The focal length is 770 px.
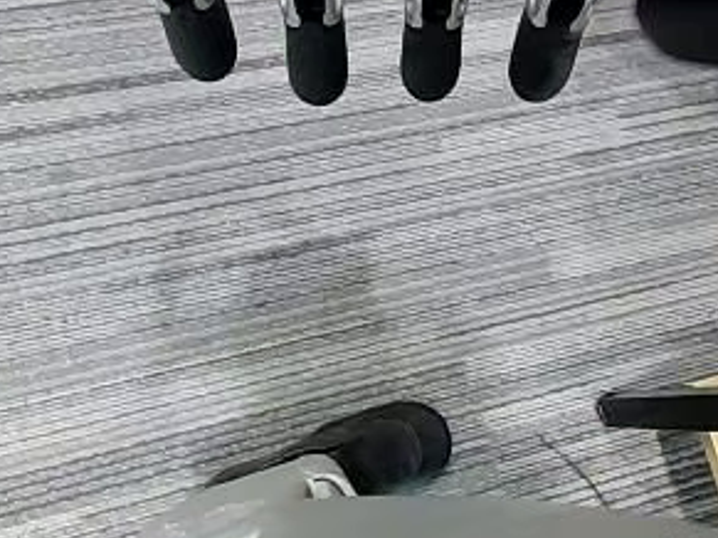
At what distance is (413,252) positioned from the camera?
64.3 cm

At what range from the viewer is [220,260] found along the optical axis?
2.011 ft

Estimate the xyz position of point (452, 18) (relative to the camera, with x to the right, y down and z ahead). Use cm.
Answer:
(2.1, -5.7, 17.3)

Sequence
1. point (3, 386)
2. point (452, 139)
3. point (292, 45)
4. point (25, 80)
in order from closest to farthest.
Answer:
1. point (292, 45)
2. point (3, 386)
3. point (25, 80)
4. point (452, 139)

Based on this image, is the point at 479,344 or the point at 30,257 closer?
the point at 30,257

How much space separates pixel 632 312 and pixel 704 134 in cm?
19.3

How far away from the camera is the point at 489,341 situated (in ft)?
2.101

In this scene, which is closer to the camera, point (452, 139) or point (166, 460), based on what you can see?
point (166, 460)

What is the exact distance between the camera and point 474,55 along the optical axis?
2.272 ft

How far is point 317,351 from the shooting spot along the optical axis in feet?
2.009

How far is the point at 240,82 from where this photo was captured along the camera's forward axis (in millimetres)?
646

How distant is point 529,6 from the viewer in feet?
0.539

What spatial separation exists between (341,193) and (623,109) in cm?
28.2

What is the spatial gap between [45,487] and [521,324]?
38.6 cm

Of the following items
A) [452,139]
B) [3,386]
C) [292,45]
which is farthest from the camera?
[452,139]

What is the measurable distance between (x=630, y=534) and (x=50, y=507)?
51.2 cm

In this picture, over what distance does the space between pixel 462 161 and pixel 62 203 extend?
331mm

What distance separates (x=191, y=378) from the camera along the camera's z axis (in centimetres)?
59.2

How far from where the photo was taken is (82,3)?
0.635m

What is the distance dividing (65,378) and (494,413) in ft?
1.091

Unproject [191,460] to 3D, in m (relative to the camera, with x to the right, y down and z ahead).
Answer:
(-0.124, 0.141, 0.580)

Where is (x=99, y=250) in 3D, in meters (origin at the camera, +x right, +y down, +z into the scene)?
(-0.200, -0.015, 0.597)

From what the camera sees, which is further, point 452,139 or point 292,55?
point 452,139
